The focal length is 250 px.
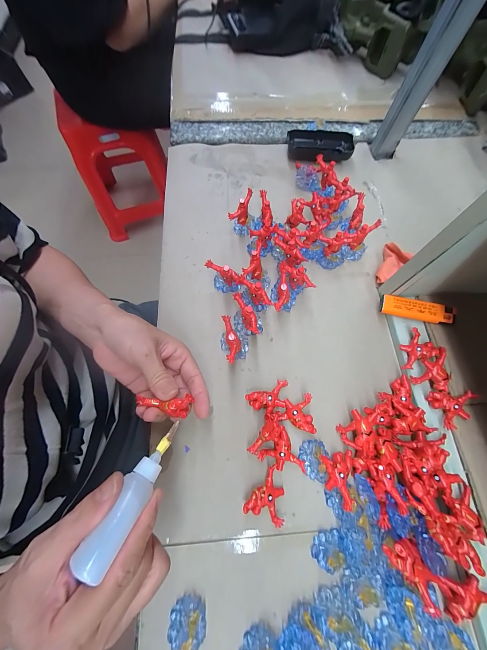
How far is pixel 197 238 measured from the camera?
355 mm

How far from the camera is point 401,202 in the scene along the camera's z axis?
381mm

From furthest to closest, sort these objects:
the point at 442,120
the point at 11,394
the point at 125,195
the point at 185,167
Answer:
1. the point at 125,195
2. the point at 442,120
3. the point at 185,167
4. the point at 11,394

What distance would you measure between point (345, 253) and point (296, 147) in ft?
0.754

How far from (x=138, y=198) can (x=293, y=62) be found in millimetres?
1111

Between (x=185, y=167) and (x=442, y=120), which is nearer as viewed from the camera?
(x=185, y=167)

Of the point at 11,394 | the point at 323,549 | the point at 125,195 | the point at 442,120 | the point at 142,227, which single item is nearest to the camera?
the point at 11,394

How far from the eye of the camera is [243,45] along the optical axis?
47.9 cm

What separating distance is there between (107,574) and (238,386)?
0.570ft

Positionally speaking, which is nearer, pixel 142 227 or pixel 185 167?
pixel 185 167

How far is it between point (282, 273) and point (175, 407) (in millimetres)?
181

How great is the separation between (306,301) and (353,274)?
0.269ft

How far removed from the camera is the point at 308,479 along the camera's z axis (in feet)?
0.866

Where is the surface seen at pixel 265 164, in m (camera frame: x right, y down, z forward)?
(0.038, -0.274, 0.408)

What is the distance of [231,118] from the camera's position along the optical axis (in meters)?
0.422

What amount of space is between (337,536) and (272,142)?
1.820 ft

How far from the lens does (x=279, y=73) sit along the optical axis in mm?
472

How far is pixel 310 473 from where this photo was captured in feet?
0.855

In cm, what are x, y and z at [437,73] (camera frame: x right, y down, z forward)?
(25.2, -32.8, 30.3)

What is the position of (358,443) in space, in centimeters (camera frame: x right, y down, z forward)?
(11.6, 11.8, 25.5)

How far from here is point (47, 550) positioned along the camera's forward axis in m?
0.155

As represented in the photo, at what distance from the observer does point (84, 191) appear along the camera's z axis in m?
1.916

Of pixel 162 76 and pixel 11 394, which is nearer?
pixel 11 394
